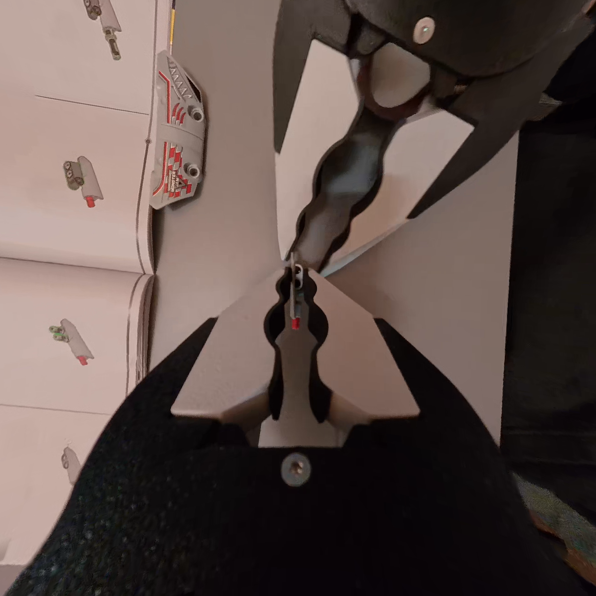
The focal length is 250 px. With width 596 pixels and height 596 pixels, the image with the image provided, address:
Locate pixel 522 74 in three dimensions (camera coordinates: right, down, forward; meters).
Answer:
(0.073, -0.073, 0.082)

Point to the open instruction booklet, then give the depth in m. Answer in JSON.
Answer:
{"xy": [64, 225], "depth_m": 0.140}

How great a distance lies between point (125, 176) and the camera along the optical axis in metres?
0.14

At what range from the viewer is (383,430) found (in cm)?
6.1

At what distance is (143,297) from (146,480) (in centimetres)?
12.3

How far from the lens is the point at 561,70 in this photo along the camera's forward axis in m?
0.16

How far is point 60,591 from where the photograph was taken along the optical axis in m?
0.04

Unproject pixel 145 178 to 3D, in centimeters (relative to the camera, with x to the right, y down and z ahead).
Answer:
(-8.9, -6.9, 14.6)

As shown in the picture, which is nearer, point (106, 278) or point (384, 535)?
point (384, 535)

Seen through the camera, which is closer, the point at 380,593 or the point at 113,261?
the point at 380,593

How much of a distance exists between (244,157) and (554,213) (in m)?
0.22

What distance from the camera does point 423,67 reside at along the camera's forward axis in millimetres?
101

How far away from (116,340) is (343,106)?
0.548 feet

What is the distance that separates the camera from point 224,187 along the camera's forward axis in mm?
160

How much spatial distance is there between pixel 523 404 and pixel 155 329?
282 mm

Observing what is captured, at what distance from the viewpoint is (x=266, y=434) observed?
17.7cm

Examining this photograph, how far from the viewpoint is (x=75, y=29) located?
0.14m

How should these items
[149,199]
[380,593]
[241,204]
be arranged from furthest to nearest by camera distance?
[241,204]
[149,199]
[380,593]
